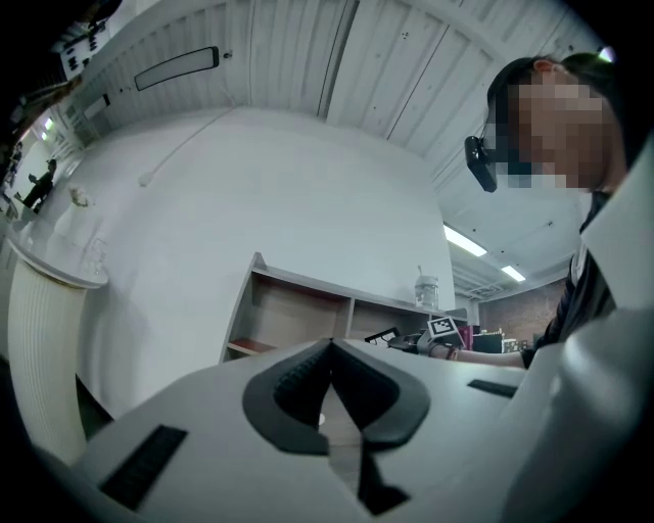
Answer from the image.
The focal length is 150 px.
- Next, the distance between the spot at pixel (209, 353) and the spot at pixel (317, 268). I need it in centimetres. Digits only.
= 49.6
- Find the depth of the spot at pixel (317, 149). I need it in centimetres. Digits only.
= 89.6
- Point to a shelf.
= (297, 306)
